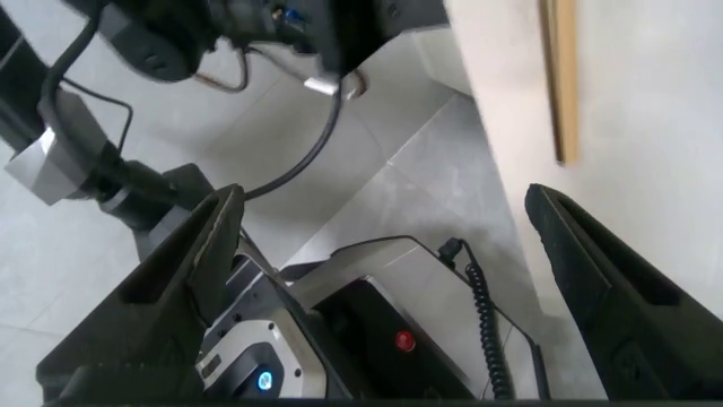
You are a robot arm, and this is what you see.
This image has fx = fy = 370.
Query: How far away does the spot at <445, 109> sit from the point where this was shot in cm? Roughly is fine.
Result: 101 centimetres
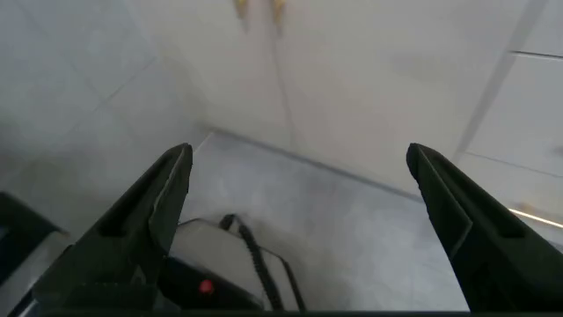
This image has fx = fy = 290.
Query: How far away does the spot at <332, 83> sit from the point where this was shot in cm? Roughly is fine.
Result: 64 centimetres
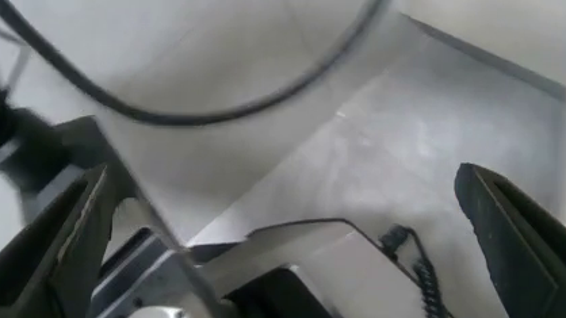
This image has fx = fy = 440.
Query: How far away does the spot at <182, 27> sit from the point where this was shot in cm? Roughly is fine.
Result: 76 centimetres
